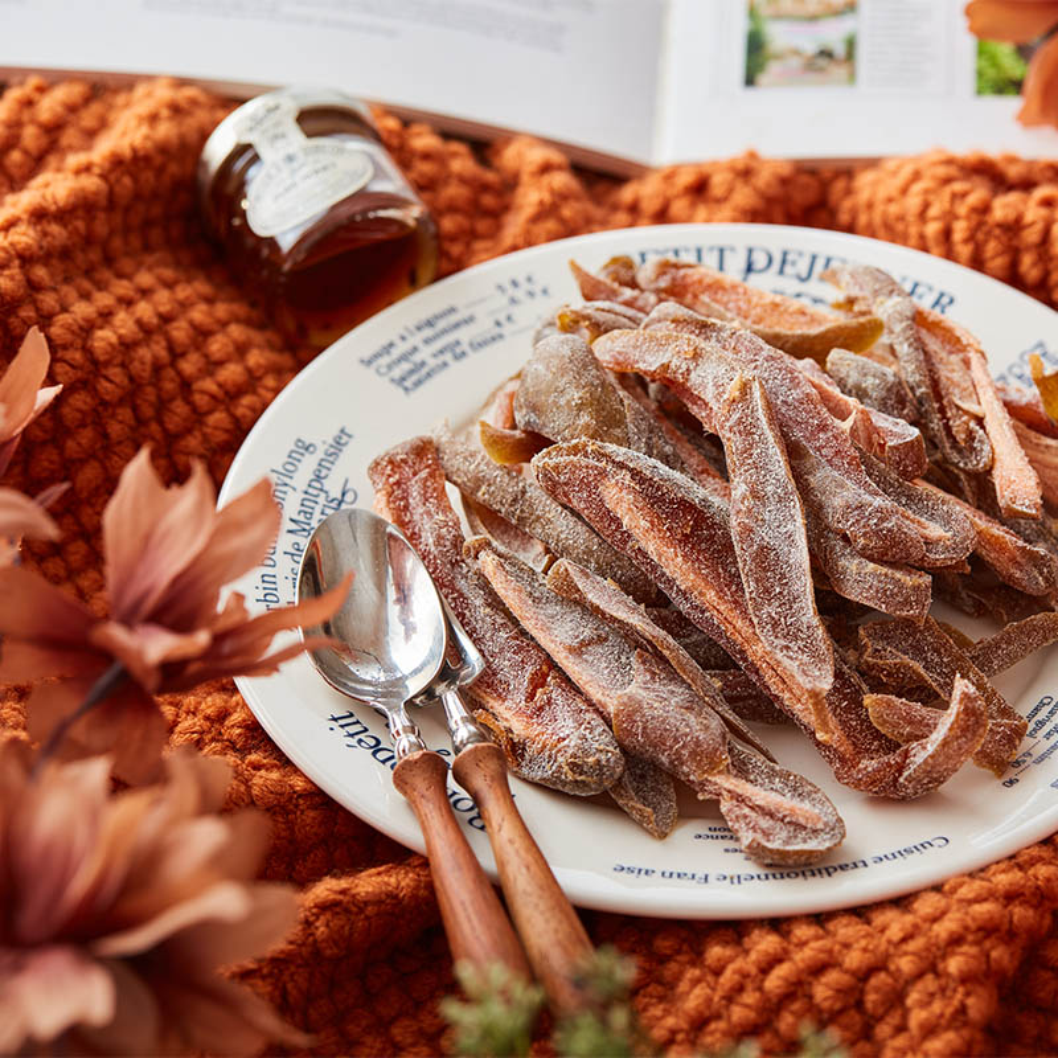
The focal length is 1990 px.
### What's the z-distance of the jar label located at (x=296, y=171) from the camera?
(A) 584 mm
(B) 1264 mm
A

### Give the depth of the wooden spoon handle located at (x=527, y=880) relative to the camera.
(A) 424 mm
(B) 654 mm
A

### Which is at less depth: the second wooden handle utensil located at (x=393, y=675) or the point at (x=65, y=187)?
(A) the point at (x=65, y=187)
(B) the second wooden handle utensil located at (x=393, y=675)
B

### i need the depth for the dried fruit piece located at (x=717, y=595)
(A) 685 mm
(B) 469 mm
B

### Range to the point at (x=996, y=193)?
(A) 346 mm
(B) 621 mm
(C) 193 mm
B

### Please determine how far apart the second wooden handle utensil located at (x=393, y=675) and the jar label located at (x=296, y=171) are.
(A) 710 mm
(B) 89 mm
(C) 178 mm
(D) 355 mm
C

### Tell me which of the point at (x=489, y=683) and the point at (x=688, y=279) is more distant from the lens.
(A) the point at (x=489, y=683)
(B) the point at (x=688, y=279)
B

